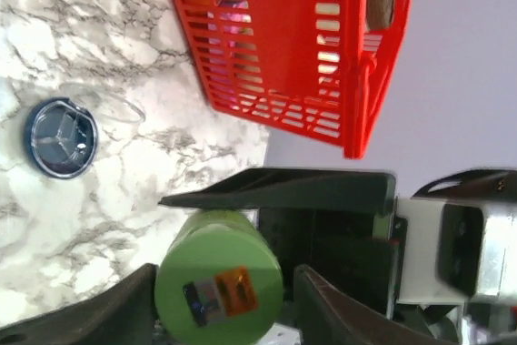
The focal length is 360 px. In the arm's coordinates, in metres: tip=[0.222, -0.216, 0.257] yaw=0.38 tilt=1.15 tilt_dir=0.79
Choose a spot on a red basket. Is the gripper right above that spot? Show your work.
Red basket: pixel (294, 65)
Going straight down, the gripper lands at: (226, 267)
Offset right in the image ≈ 0.316 m
Offset up in the image ≈ 0.049 m
Image right, in the arm's axes = (cos(yaw), sin(yaw)) = (cos(0.38), sin(0.38)) = (0.929, 0.371)
Image up, in the arm's axes = (-sin(yaw), cos(yaw)) = (-0.371, 0.929)
Move = offset right · image right + offset up · image up = 0.316 · (0.929, 0.371) + 0.049 · (-0.371, 0.929) = (0.275, 0.163) m
New position = tip + move = (0.222, -0.216) + (0.275, 0.163) = (0.497, -0.053) m
Length of the move = √(0.275² + 0.163²) = 0.320 m
Lined up (within 0.02 m)? 0.320 ≥ 0.02, so no
